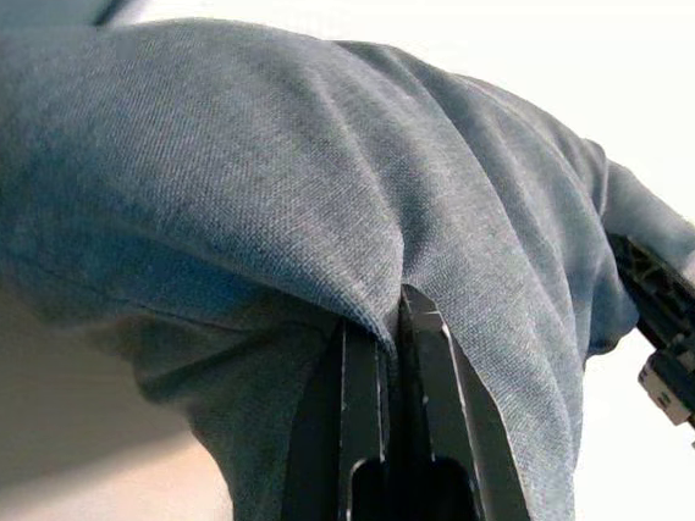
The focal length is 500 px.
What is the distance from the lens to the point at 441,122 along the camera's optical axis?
0.160 m

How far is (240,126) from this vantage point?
0.100m

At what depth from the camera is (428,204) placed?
12.3 cm

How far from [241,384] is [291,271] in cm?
3.4

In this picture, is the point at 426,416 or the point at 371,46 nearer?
the point at 426,416

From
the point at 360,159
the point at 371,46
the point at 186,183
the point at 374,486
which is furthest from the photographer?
the point at 371,46

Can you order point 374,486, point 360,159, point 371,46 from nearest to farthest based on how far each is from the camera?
1. point 374,486
2. point 360,159
3. point 371,46

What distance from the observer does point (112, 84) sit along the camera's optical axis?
0.100 m

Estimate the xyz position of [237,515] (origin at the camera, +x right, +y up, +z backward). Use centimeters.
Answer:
(-2.2, -5.0, -9.7)

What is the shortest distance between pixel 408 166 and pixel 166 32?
66 millimetres

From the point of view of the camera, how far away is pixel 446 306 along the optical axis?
0.366ft

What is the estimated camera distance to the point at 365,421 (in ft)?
0.231

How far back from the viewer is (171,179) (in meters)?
0.089

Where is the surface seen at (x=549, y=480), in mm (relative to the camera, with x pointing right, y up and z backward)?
(43, -47, -106)

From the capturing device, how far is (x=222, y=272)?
0.096 m

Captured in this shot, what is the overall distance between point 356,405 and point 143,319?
0.063m

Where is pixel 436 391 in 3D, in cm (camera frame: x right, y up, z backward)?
(1.3, -1.9, -7.3)

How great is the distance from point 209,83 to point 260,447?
7.6cm

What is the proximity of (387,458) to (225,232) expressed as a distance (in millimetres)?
45

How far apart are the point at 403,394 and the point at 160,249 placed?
0.176 feet

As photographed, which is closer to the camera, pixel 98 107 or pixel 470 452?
pixel 470 452

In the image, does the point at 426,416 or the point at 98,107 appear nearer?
the point at 426,416

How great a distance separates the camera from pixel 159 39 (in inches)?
4.40
